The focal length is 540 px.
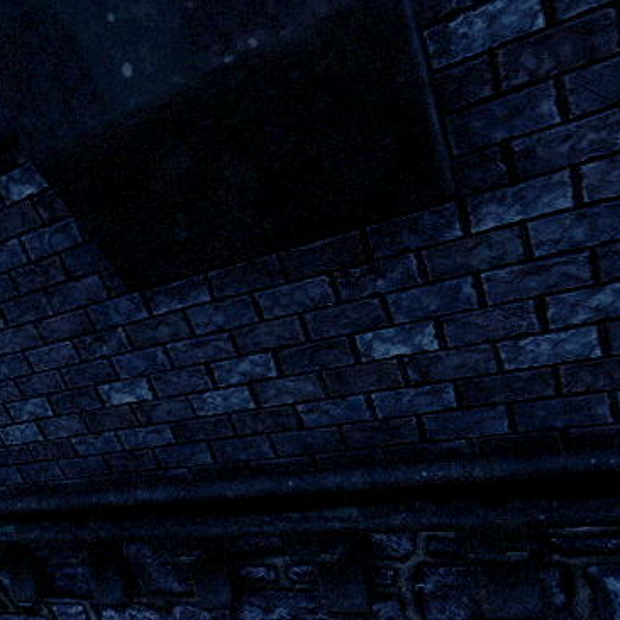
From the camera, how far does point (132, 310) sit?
2.67m

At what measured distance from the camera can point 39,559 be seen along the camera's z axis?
4501mm

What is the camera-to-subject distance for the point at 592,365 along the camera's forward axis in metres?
2.28

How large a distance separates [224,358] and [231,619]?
270 cm

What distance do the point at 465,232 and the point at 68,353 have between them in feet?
6.93

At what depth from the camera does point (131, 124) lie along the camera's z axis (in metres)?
1.78

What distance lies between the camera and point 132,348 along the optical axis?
108 inches

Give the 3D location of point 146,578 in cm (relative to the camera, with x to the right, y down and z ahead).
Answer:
(-136, 222, 423)

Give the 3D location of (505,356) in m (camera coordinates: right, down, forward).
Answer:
(0.78, 0.20, 2.34)

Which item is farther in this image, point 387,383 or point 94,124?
point 387,383

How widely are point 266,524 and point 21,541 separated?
2079 mm

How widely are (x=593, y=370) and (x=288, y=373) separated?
1.25 m

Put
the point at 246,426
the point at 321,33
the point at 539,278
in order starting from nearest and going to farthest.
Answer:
the point at 321,33, the point at 539,278, the point at 246,426

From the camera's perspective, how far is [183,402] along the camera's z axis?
2.81m

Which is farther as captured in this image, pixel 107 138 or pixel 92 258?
pixel 92 258

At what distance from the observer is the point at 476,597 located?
3497mm

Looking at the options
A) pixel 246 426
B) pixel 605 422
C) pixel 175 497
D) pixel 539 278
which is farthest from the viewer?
pixel 175 497

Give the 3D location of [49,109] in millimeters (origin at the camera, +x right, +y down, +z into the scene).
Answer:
(-904, -691, 1798)

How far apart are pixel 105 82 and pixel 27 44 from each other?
0.30 meters

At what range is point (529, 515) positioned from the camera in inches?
106

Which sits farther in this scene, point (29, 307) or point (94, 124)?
point (29, 307)

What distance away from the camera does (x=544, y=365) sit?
232 cm

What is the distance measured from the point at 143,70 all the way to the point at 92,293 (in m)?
1.34
